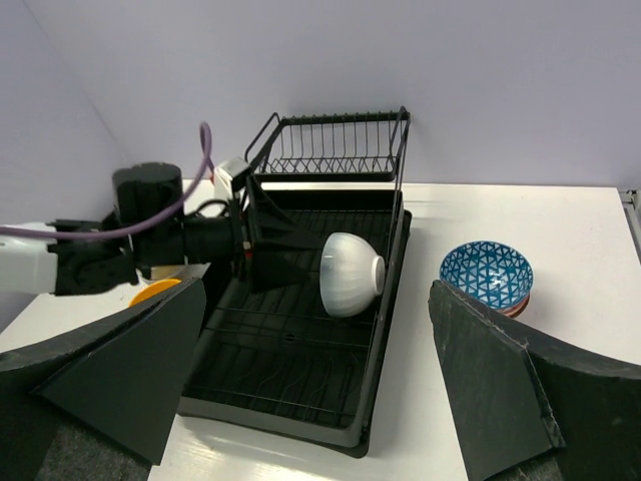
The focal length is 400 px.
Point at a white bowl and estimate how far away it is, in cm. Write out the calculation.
Pixel: (353, 270)
Edge pixels: (352, 234), (352, 315)
Apparent size = 315 - 234 = 81 px
Actual size ≈ 10.7 cm
Depth = focal length * actual size / apparent size = 400 * 10.7 / 81 = 52.8 cm
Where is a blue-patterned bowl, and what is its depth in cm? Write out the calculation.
Pixel: (491, 271)
Edge pixels: (453, 250), (528, 293)
Apparent size = sqrt((528 - 453)^2 + (293 - 250)^2) = 86 px
Actual size ≈ 11.3 cm
Depth = focal length * actual size / apparent size = 400 * 11.3 / 86 = 52.6 cm
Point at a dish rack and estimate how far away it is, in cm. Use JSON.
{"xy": [287, 370], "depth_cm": 55.6}
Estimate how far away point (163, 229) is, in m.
0.423
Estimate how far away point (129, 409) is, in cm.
9.6
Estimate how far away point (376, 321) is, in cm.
51.1
